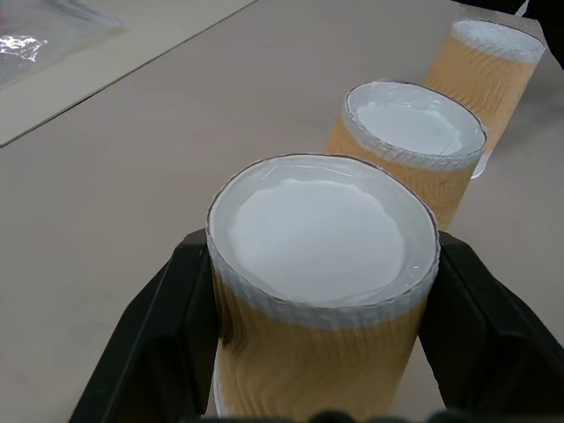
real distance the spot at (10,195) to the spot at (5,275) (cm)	5.6
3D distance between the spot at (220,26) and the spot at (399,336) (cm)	41.0
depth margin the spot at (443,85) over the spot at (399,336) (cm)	14.2
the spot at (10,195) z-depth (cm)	18.8
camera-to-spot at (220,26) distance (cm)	39.2
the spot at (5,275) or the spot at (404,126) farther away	spot at (5,275)
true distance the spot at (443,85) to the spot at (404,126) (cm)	11.5
